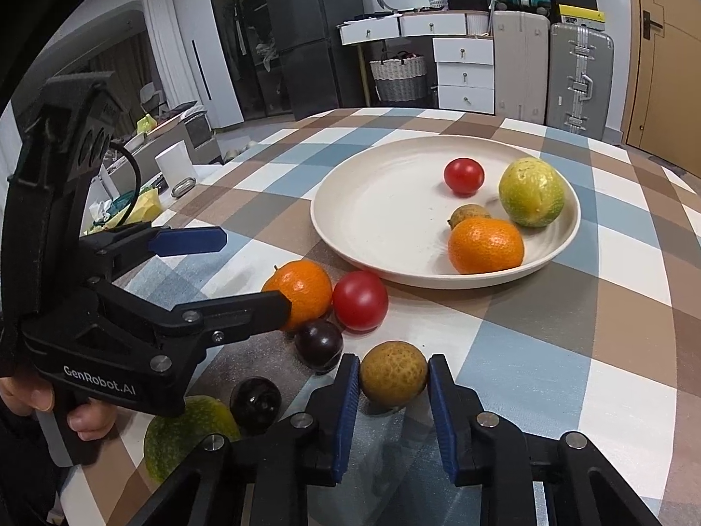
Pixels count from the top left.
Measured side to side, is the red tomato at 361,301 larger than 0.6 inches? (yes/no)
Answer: yes
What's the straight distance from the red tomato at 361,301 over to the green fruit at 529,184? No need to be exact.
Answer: approximately 5 inches
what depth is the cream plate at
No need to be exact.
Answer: approximately 9 inches
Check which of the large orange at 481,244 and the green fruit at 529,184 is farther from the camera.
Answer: the green fruit
